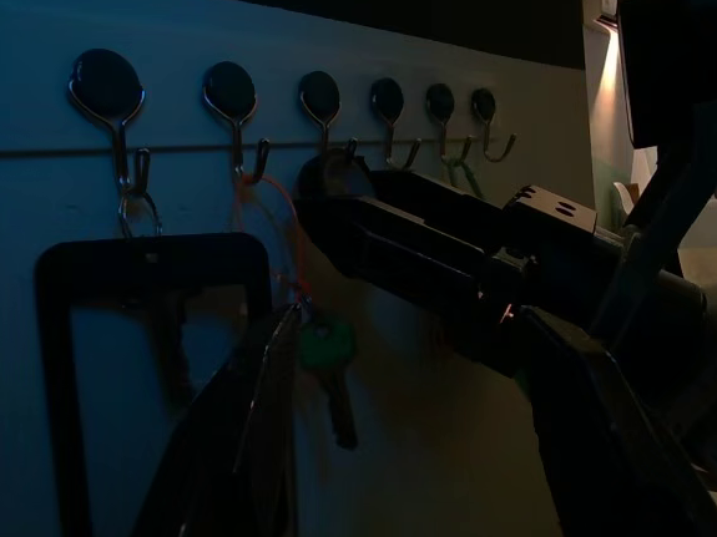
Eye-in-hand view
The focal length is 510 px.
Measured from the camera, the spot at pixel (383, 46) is 22 cm away.
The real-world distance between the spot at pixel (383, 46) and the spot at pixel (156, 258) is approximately 14 cm.
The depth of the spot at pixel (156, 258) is 14 cm.
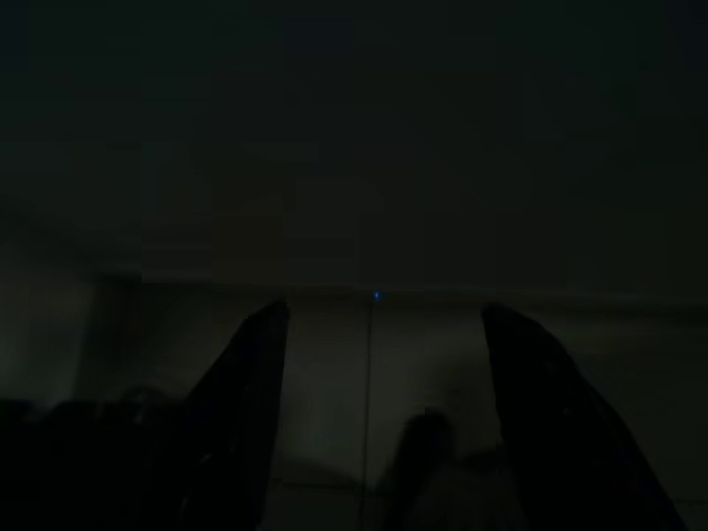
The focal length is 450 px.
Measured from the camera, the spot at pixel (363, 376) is 63 cm away.
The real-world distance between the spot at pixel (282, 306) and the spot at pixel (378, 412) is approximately 57 cm.
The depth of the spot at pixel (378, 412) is 62 cm.
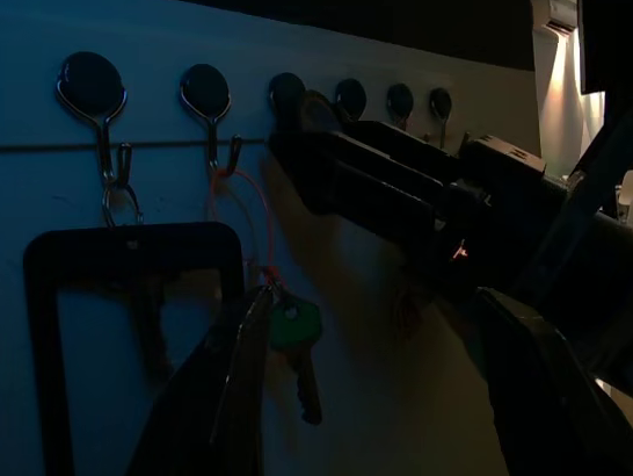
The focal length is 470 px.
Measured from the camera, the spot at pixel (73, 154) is 14 cm away.
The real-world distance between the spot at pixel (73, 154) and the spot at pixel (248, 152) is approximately 6 cm.
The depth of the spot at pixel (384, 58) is 25 cm.
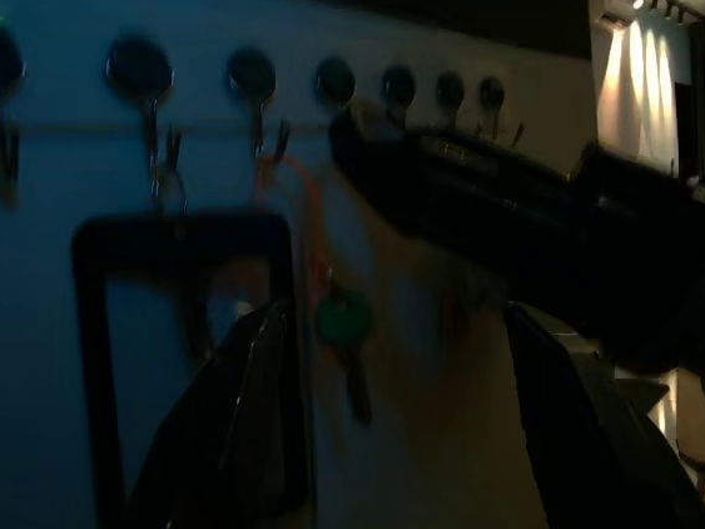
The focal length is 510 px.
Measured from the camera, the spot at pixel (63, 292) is 13 cm away.
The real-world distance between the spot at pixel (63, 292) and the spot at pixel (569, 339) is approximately 12 cm.
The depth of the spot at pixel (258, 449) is 9 cm.
